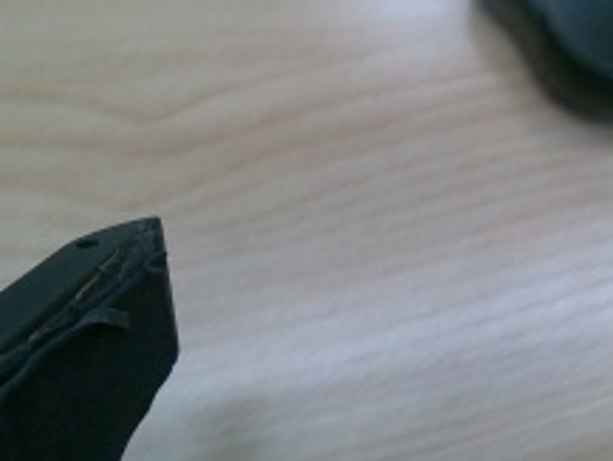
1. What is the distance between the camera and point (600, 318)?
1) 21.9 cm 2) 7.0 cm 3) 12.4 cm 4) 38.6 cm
3
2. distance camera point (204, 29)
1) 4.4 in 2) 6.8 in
2
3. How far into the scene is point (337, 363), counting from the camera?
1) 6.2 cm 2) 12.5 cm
2
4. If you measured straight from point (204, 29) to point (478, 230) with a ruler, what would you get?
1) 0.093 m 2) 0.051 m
1
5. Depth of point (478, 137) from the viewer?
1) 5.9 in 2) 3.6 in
1
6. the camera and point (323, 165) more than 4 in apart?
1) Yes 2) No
1
